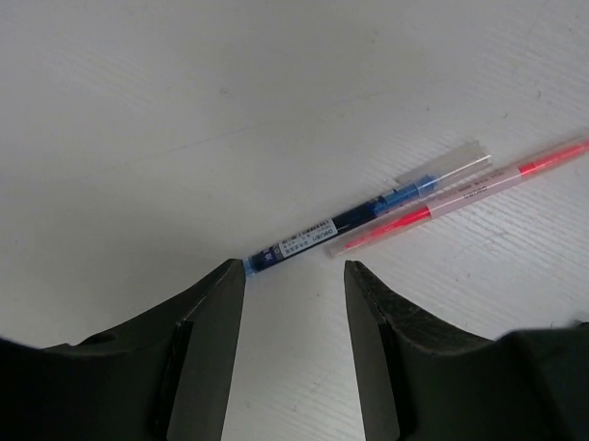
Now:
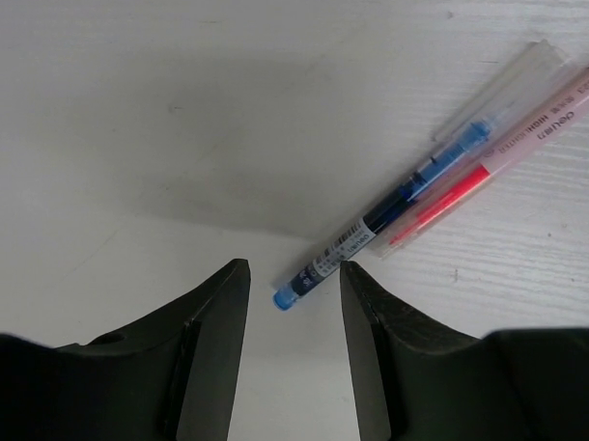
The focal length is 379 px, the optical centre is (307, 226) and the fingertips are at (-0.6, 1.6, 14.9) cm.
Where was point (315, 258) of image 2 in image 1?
[282, 239]
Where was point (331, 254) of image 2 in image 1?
[297, 238]
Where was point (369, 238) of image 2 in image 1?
[332, 234]
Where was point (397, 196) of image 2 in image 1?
[366, 208]
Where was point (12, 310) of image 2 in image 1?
out of view
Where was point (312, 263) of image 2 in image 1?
[278, 243]
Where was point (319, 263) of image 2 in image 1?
[284, 244]
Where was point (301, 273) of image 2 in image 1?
[265, 249]
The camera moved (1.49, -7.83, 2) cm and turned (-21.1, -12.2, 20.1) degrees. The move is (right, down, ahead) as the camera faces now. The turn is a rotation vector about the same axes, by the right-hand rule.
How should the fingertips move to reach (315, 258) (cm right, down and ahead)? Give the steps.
Match in image 1: (282, 239)
Lens distortion: small
Without the rotation = (282, 239) rotated by (21.1, 12.2, -20.1) degrees = (344, 90)
Shift in y = 90 - 258 = -168 px
Pixels from centre = 90 - 226 = -136 px
Depth = (focal length * move down - pixels from centre * move ahead) / shift = (379 * (-7.83) - (-136) * 2) / (-168) = (-2967.57 - (-272)) / (-168) = -2695.57 / (-168) = 16.0 cm
Right of the camera = (x - centre x) * depth / focal length = (315 - 307) * 16.0 / 379 = 0.3 cm
Down from the camera = (y - centre y) * depth / focal length = (258 - 226) * 16.0 / 379 = 1.4 cm
Offset = (right, down, depth) - fingertips = (0.3, 1.4, 16.0) - (-0.6, 1.6, 14.9) = (0.9, -0.2, 1.1) cm
Between the fingers? maybe
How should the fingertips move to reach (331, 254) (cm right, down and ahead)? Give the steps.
Match in image 1: (297, 238)
Lens distortion: small
Without the rotation = (297, 238) rotated by (21.1, 12.2, -20.1) degrees = (359, 83)
Shift in y = 83 - 254 = -171 px
Pixels from centre = 83 - 226 = -143 px
Depth = (focal length * move down - pixels from centre * move ahead) / shift = (379 * (-7.83) - (-143) * 2) / (-171) = (-2967.57 - (-286)) / (-171) = -2681.57 / (-171) = 15.7 cm
Right of the camera = (x - centre x) * depth / focal length = (331 - 307) * 15.7 / 379 = 1.0 cm
Down from the camera = (y - centre y) * depth / focal length = (254 - 226) * 15.7 / 379 = 1.2 cm
Offset = (right, down, depth) - fingertips = (1.0, 1.2, 15.7) - (-0.6, 1.6, 14.9) = (1.6, -0.4, 0.8) cm
Between the fingers? maybe
